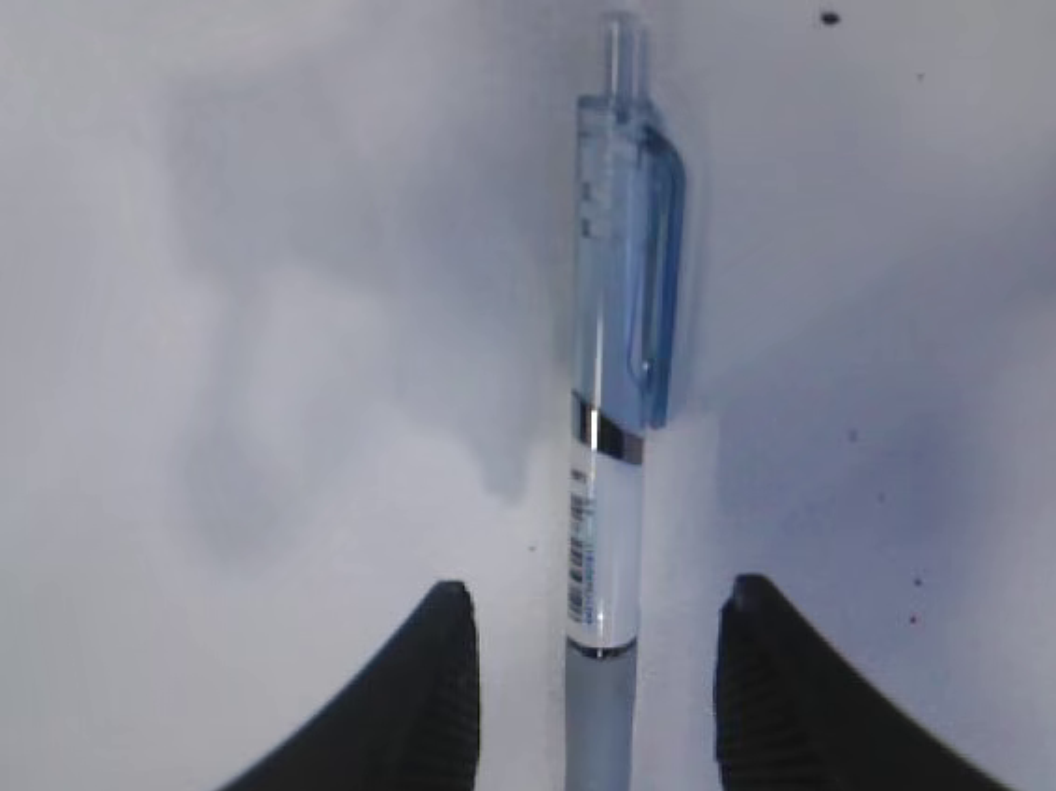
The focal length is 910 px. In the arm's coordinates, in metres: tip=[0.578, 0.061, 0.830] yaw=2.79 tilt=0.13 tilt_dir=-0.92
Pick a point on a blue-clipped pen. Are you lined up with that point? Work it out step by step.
Blue-clipped pen: at (607, 469)
Spot straight below the gripper: (604, 531)
Gap right in the image ≈ 0.001 m
Gap up in the image ≈ 0.010 m
Image right, in the arm's axes = (cos(yaw), sin(yaw)) = (cos(2.79), sin(2.79)) = (-0.939, 0.344)
Image up, in the arm's axes = (-sin(yaw), cos(yaw)) = (-0.344, -0.939)
Move = gap right · image right + gap up · image up = 0.001 · (-0.939, 0.344) + 0.010 · (-0.344, -0.939) = (-0.004, -0.009) m
Goal = tip + move = (0.578, 0.061) + (-0.004, -0.009) = (0.574, 0.052) m
Distance to move = √((-0.004)² + (-0.009)²) = 0.010 m
Lined up (within 0.02 m)? 0.010 < 0.02, so yes
